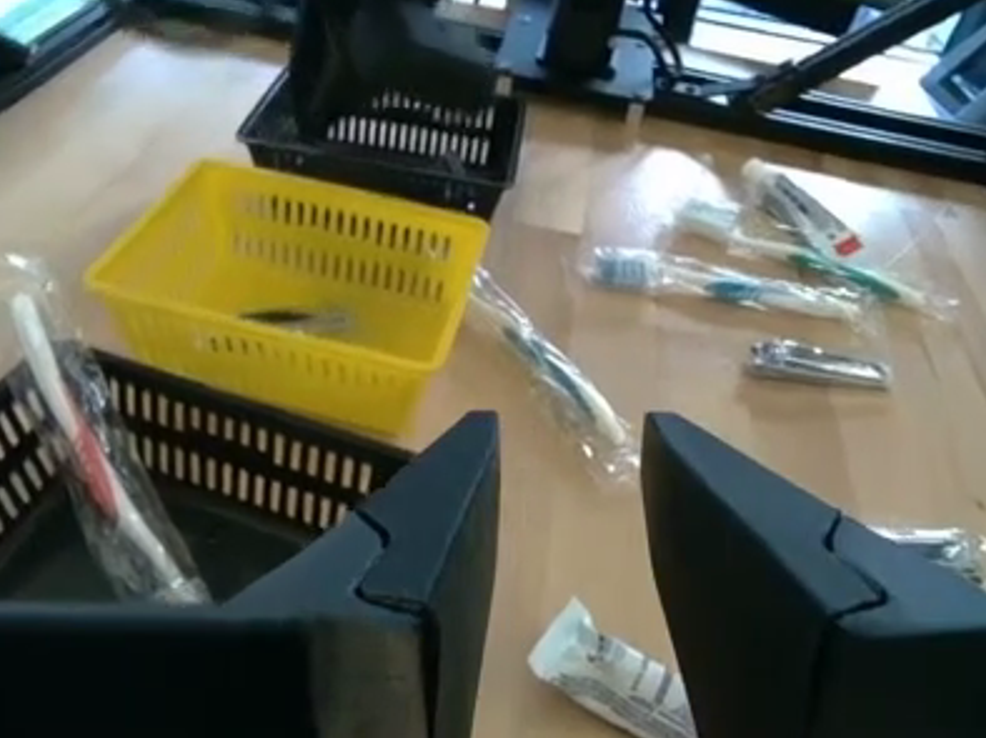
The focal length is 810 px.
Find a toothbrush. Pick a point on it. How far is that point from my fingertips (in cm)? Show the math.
Where the fingertips would meet: pixel (568, 447), depth ≈ 11.0 cm
Toothbrush: pixel (644, 271), depth ≈ 47.2 cm
Ahead = object depth - fingertip depth = 47.2 - 11.0 = 36.2 cm
Right of the fingertips ≈ 7.8 cm
Down from the fingertips ≈ -3.9 cm
Straight-line distance = √(ahead² + right² + down²) = √(36.2² + 7.8² + (-3.9)²) = 37.2 cm
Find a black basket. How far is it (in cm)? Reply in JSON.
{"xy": [444, 146], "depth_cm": 52.8}
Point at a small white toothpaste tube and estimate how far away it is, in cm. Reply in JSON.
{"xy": [589, 664], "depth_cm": 27.5}
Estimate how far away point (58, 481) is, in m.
0.31
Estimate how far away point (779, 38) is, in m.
0.88
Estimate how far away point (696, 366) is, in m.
0.43
